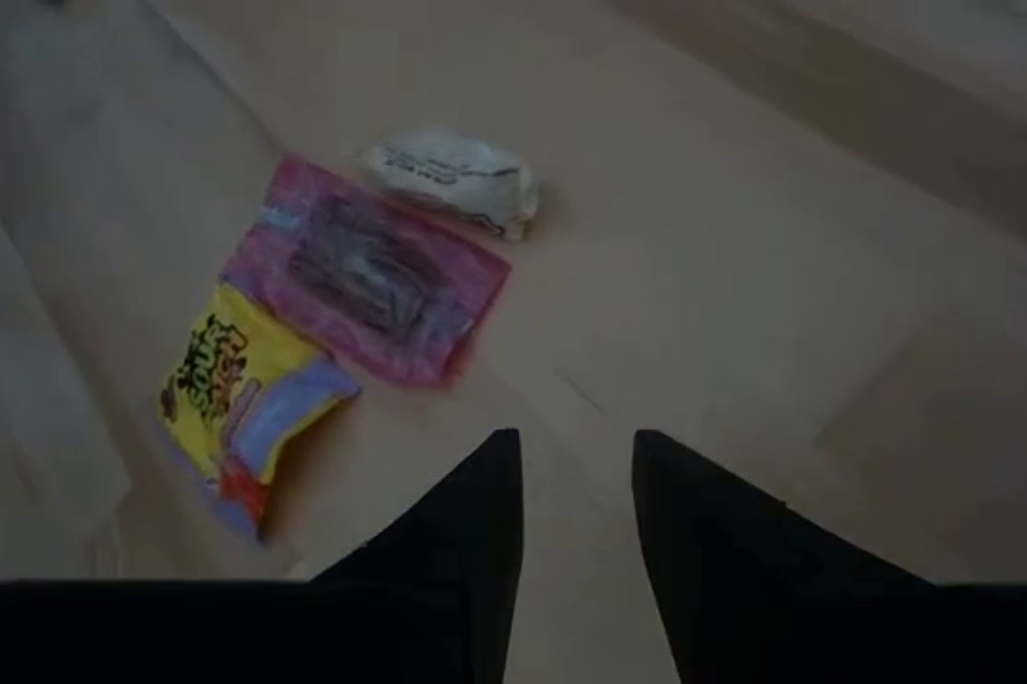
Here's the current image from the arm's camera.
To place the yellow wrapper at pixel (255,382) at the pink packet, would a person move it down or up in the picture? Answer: up
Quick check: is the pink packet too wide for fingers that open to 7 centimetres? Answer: No.
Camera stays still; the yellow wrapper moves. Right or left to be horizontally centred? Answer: right
